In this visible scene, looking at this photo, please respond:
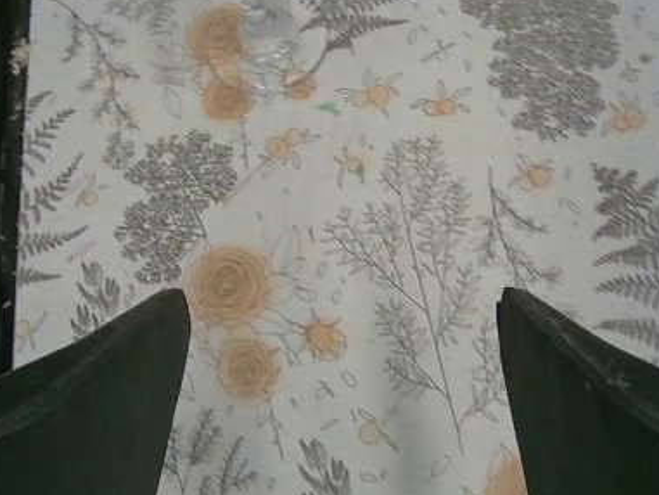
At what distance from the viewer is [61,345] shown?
336 mm

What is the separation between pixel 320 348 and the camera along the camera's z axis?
32.2 centimetres

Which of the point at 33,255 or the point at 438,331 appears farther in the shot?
the point at 33,255

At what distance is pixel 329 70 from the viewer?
37.0cm

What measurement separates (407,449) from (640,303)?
0.13 metres

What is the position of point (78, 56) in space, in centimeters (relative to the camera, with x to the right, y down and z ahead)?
(-14.4, -11.0, 39.0)

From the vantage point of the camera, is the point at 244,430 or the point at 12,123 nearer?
the point at 244,430

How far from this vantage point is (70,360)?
0.10 metres

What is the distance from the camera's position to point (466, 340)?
1.038ft

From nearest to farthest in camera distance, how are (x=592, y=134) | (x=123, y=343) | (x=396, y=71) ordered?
(x=123, y=343)
(x=592, y=134)
(x=396, y=71)

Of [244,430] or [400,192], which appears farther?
[400,192]

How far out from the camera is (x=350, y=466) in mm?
305

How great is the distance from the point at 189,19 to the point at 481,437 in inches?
10.86

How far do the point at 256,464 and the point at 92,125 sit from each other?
20.2 centimetres

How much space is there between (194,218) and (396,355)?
0.12 metres

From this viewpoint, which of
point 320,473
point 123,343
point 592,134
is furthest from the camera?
point 592,134

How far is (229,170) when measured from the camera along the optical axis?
14.05 inches

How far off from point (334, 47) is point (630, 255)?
0.19 meters

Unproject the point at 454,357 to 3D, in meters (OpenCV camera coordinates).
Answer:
(0.058, 0.050, 0.314)

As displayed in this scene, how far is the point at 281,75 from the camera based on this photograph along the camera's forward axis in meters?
0.37

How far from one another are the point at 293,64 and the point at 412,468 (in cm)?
21.6

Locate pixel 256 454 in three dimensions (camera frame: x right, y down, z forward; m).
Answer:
(-0.033, 0.093, 0.311)

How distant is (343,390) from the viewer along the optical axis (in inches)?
12.41
